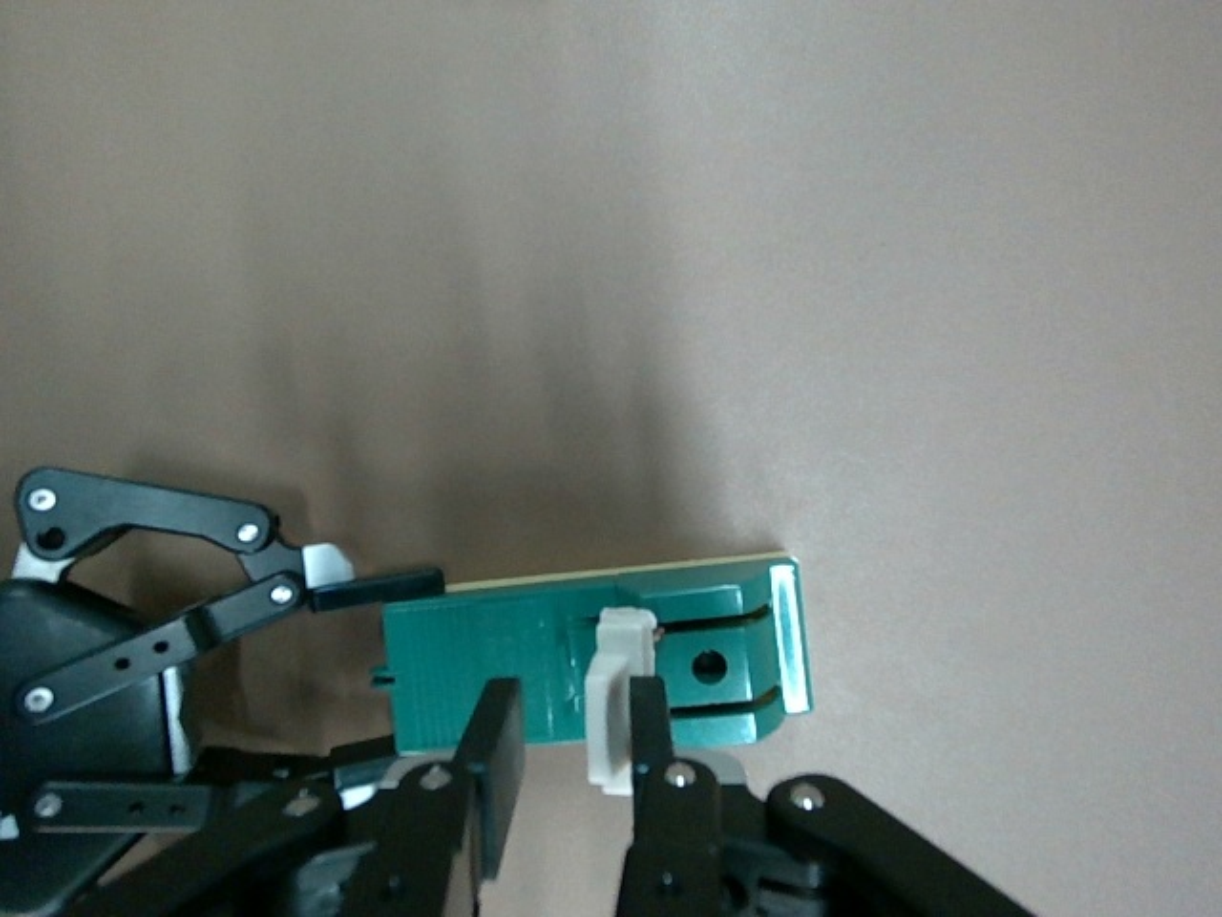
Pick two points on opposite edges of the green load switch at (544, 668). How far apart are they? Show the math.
Real size ≈ 12.2 cm
Edge pixels: (377, 684), (804, 644)
Apparent size = √((804 − 377)² + (684 − 644)²) = 429 px
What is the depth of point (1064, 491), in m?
0.227
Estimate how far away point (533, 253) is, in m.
0.237
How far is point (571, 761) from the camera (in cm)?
23.3
